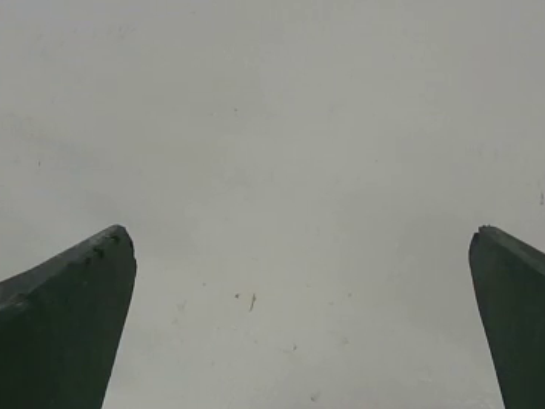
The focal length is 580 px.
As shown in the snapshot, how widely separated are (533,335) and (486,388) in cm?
35.8

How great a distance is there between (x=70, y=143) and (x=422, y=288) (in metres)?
0.431

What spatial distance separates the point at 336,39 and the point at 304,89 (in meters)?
0.075

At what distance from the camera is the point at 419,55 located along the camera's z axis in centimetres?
58.5

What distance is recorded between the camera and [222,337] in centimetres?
51.0

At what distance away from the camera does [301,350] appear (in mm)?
484

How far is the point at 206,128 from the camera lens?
62.3 centimetres

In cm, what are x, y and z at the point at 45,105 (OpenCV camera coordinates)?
(-27.7, -12.1, 71.5)

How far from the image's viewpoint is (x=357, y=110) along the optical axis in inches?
22.68

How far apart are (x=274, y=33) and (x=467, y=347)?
1.329ft

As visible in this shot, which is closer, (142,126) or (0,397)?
(0,397)

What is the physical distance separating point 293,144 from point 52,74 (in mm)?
355

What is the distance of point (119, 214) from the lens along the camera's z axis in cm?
60.4

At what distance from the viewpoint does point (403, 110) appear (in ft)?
1.837

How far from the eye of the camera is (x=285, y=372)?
0.480m

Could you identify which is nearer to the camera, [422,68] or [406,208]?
[406,208]

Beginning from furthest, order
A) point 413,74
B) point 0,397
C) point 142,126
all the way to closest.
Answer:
point 142,126
point 413,74
point 0,397

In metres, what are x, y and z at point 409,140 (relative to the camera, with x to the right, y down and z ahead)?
(0.131, -0.062, 0.543)

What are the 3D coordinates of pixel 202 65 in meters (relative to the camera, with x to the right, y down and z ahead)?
(-0.082, -0.162, 0.669)

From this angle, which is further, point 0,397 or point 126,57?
point 126,57

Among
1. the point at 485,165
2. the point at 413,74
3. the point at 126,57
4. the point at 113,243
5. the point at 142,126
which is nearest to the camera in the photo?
the point at 113,243

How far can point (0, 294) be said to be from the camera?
0.099 metres

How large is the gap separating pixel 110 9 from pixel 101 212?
31.5cm
